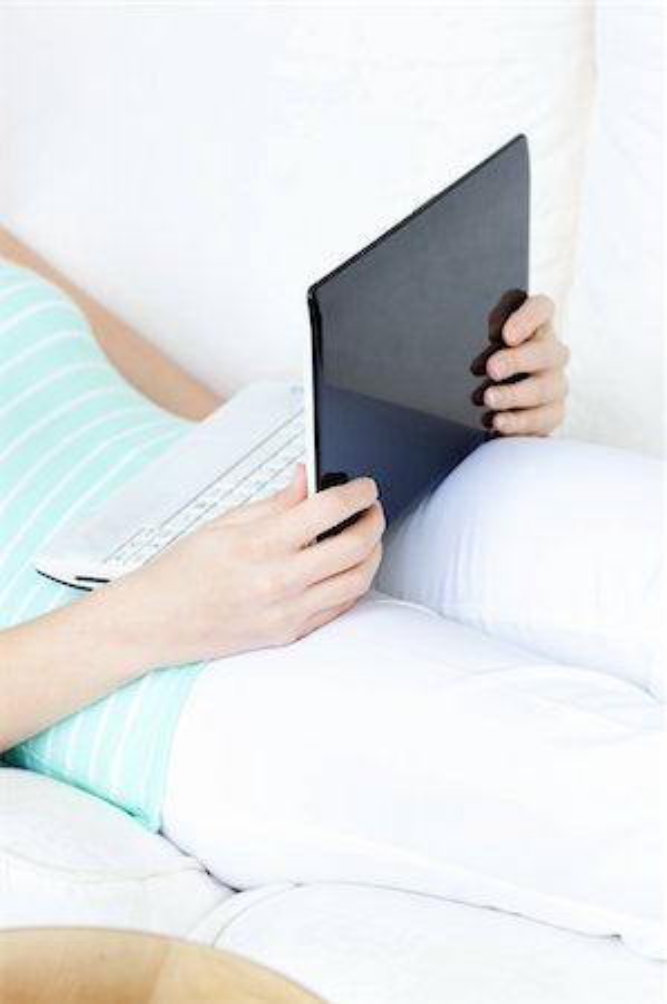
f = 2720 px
By my estimate, the white laptop at (x=349, y=382) is 1.60 m from the camera.
Of the spot at (x=32, y=192) and the laptop keyboard, the one with the larger depth is the spot at (x=32, y=192).
The range from the camera to the spot at (x=482, y=578) is 1.68 m.
By my estimate, the spot at (x=155, y=440) is 1.86 m from the camera.
The camera is separated from the spot at (x=74, y=677) by 1.60 m.
